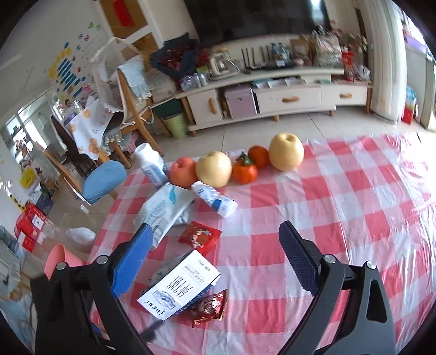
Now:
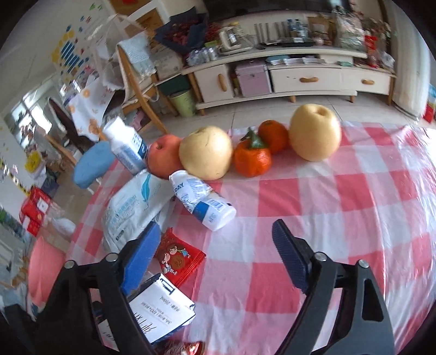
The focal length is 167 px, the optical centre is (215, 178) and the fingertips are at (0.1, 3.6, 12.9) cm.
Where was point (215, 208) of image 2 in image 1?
[225, 202]
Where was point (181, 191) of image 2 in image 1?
[202, 193]
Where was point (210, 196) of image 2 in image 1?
[220, 196]
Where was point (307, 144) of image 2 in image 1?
[280, 160]
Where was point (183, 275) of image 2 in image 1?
[207, 247]
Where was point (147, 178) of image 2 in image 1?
[172, 188]
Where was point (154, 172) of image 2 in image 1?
[176, 184]
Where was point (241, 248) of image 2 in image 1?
[242, 227]
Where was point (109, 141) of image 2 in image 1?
[138, 161]
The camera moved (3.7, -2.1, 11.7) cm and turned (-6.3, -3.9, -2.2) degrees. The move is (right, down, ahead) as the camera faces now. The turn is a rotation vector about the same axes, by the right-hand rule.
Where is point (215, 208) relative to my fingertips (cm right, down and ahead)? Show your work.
Match in image 1: (225, 202)
Lens distortion: small
Without the rotation = (225, 202) rotated by (6.3, 3.9, 2.2) degrees = (236, 184)
Shift in y = 184 - 208 = -24 px
Pixels from centre = 184 - 178 = 6 px
Depth = (focal length × move down - pixels from centre × move ahead) / shift = (167 × (-2.1) - 6 × 11.7) / (-24) = (-350.7 - 70.2) / (-24) = -420.9 / (-24) = 17.5 cm
Right of the camera = (x - centre x) × depth / focal length = (215 - 215) × 17.5 / 167 = 0.0 cm
Down from the camera = (y - centre y) × depth / focal length = (208 - 178) × 17.5 / 167 = 3.1 cm
From the fingertips = (right, down, depth) - fingertips = (0.0, 3.1, 17.5) - (0.1, 3.6, 12.9) = (-0.1, -0.5, 4.6) cm
Would closing now pinch that exact spot? no
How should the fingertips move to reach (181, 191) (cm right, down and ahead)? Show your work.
Match in image 1: (202, 193)
Lens distortion: small
Without the rotation = (202, 193) rotated by (6.3, 3.9, 2.2) degrees = (213, 174)
Shift in x = 213 - 181 = 32 px
Pixels from centre = 213 - 215 = -2 px
Depth = (focal length × move right - pixels from centre × move ahead) / shift = (167 × 3.7 - (-2) × 11.7) / 32 = (617.9 - (-23.4)) / 32 = 641.3 / 32 = 20.0 cm
Right of the camera = (x - centre x) × depth / focal length = (181 - 215) × 20.0 / 167 = -4.1 cm
Down from the camera = (y - centre y) × depth / focal length = (191 - 178) × 20.0 / 167 = 1.6 cm
From the fingertips = (right, down, depth) - fingertips = (-4.1, 1.6, 20.0) - (0.1, 3.6, 12.9) = (-4.2, -2.0, 7.1) cm
Would closing now pinch that exact spot? no
